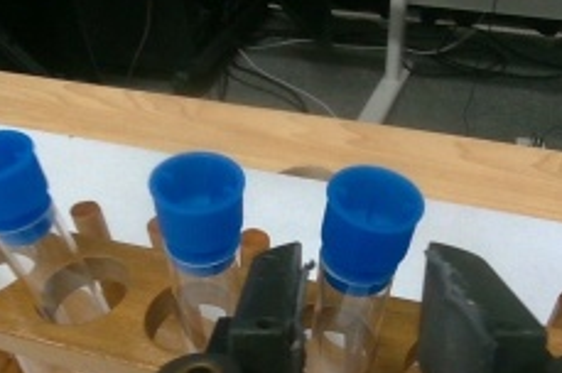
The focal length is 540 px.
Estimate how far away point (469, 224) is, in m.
0.27
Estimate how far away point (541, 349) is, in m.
0.07
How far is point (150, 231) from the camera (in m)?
0.16
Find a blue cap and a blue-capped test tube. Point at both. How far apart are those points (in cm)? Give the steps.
Blue cap: pixel (197, 180), depth: about 9.6 cm
Blue-capped test tube: pixel (374, 202), depth: about 7.8 cm
Offset across the image: about 3.0 cm
Depth offset = 9.6 - 7.8 = 1.8 cm
Total distance = sqrt(offset across the image^2 + depth offset^2) = sqrt(3.0^2 + 1.8^2) = 3.5 cm
